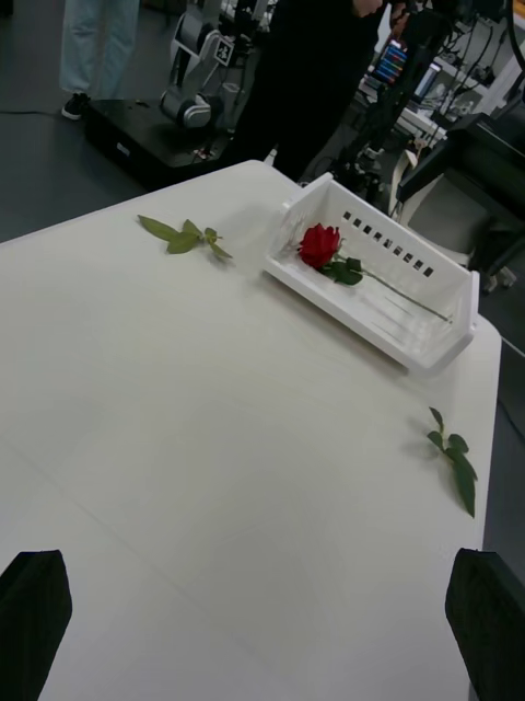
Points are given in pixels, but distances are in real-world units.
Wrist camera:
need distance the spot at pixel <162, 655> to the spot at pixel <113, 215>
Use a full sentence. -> The direct distance between the spot at pixel <162, 655> and the spot at pixel <113, 215> works out to 23.3 inches.
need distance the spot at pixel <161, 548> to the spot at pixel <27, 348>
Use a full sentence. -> The direct distance between the spot at pixel <161, 548> and the spot at pixel <27, 348> works out to 10.1 inches.
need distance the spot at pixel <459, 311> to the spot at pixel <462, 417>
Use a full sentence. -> The direct distance between the spot at pixel <459, 311> and the spot at pixel <462, 417> works out to 7.3 inches.
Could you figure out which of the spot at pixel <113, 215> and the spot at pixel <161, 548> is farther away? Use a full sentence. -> Given the spot at pixel <113, 215> and the spot at pixel <161, 548>, the farther one from the lens is the spot at pixel <113, 215>.
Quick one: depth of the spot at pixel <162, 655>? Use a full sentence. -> In camera coordinates, the spot at pixel <162, 655> has a depth of 13.3 inches.
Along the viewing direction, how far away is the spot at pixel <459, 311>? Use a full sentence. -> Measured from the camera, the spot at pixel <459, 311> is 29.6 inches away.
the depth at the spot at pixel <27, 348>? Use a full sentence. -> The photo places the spot at pixel <27, 348> at a depth of 18.3 inches.
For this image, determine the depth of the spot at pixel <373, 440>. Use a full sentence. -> The depth at the spot at pixel <373, 440> is 23.2 inches.
